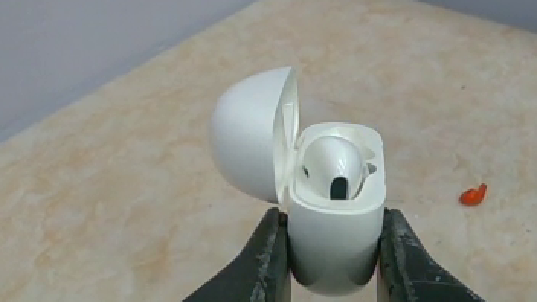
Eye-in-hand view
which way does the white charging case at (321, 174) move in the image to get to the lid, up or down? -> up
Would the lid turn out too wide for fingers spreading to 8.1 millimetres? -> Yes
